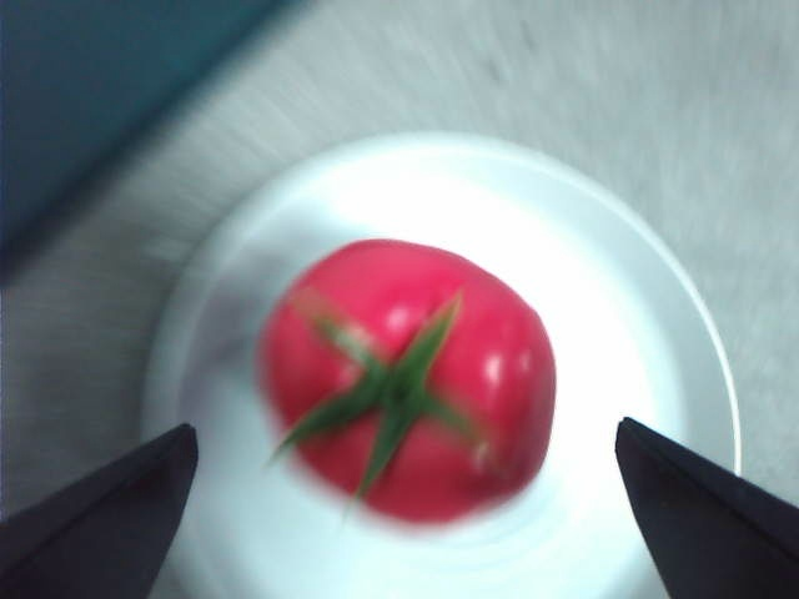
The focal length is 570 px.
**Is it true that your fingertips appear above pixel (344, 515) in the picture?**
yes

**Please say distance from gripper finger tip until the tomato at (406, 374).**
2.3 cm

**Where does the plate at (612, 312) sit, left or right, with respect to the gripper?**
right

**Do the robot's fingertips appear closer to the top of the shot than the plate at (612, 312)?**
no

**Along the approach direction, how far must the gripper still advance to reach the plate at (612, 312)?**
9.3 cm

